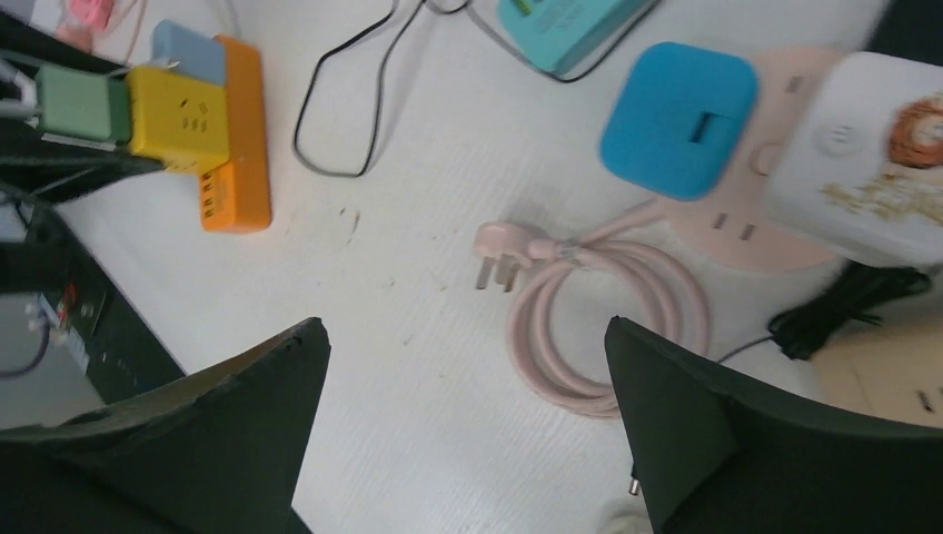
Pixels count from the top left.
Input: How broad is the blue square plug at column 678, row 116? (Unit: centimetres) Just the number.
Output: 5.6
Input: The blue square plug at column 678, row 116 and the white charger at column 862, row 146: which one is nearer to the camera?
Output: white charger
